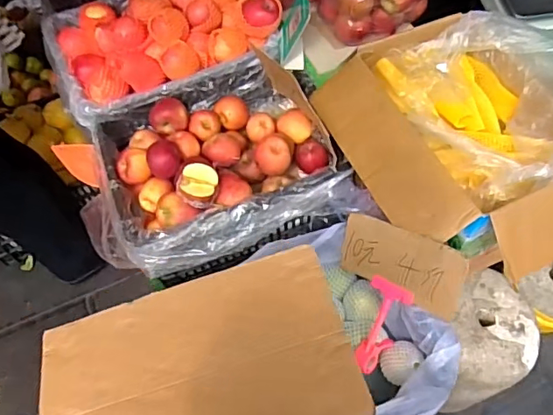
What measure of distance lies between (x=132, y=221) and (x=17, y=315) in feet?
2.806

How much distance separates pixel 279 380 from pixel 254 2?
2.939 feet

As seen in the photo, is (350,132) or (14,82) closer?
(350,132)

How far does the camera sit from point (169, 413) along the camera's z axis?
2.218ft

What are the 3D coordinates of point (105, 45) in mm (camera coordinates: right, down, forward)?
(-401, -380, 1231)

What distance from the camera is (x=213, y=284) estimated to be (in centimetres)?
81.8

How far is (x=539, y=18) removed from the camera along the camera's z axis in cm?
143.8

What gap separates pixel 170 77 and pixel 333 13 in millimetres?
424

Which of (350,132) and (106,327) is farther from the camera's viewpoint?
(350,132)

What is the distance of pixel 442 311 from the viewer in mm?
862

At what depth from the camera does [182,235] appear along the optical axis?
99.0 centimetres

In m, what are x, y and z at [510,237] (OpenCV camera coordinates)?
(0.408, 0.053, 0.875)

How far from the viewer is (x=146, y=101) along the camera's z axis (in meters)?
1.192

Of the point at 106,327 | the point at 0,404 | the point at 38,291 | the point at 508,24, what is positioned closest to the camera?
the point at 106,327

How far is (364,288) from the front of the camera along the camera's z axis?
3.354 feet

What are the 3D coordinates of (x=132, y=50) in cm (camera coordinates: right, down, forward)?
(-33.3, -36.5, 121.2)

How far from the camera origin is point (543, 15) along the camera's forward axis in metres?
1.444

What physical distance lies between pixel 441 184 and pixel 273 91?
21.54 inches

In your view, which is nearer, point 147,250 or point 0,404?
point 147,250

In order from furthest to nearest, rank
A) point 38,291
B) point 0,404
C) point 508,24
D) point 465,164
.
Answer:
point 38,291 → point 0,404 → point 508,24 → point 465,164

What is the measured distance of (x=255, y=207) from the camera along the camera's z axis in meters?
1.023

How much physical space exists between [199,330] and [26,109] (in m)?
1.152

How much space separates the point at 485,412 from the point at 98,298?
1.213 metres
